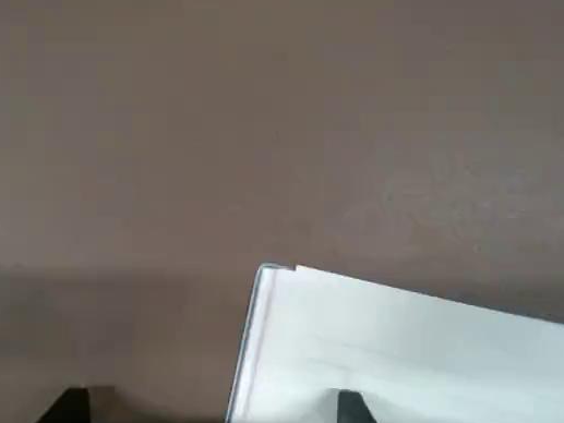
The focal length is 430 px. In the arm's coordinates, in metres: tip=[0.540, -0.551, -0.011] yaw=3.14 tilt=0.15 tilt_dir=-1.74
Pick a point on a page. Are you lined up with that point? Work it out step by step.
Page: at (411, 350)
Going straight down, the gripper lands at: (216, 396)
Gap right in the image: about 0.067 m
Gap up in the image: about 0.018 m
Image right, in the arm's axes = (cos(yaw), sin(yaw)) = (cos(3.14), sin(3.14)) = (-1.000, 0.002)
Image up, in the arm's axes = (-sin(yaw), cos(yaw)) = (-0.002, -1.000)
Move = gap right * image right + gap up * image up = 0.067 * (-1.000, 0.002) + 0.018 * (-0.002, -1.000) = (-0.067, -0.018) m
Goal = tip + move = (0.540, -0.551) + (-0.067, -0.018) = (0.473, -0.569) m
Distance to move = sqrt((-0.067)^2 + (-0.018)^2) = 0.069 m
Lined up (within 0.02 m)? 0.069 >= 0.02, so no
